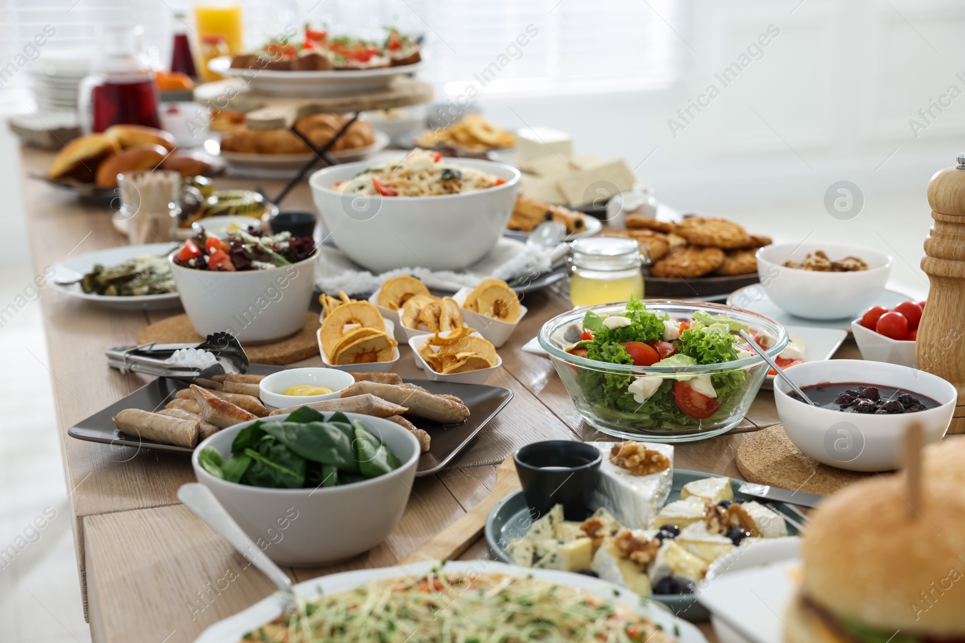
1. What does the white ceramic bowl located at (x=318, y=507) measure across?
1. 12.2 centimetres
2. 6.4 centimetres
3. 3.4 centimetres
1. 12.2 centimetres
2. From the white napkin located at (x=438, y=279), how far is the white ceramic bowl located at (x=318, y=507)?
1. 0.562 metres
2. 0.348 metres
1. 0.562 metres
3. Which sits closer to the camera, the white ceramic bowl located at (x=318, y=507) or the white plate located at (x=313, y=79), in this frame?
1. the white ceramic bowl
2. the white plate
1. the white ceramic bowl
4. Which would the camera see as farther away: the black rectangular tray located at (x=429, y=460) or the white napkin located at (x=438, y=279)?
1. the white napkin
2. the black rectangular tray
1. the white napkin
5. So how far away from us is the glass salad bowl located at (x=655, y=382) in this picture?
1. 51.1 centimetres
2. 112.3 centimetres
2. 112.3 centimetres
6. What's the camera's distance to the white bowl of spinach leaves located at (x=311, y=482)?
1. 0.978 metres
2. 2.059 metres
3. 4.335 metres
1. 0.978 metres
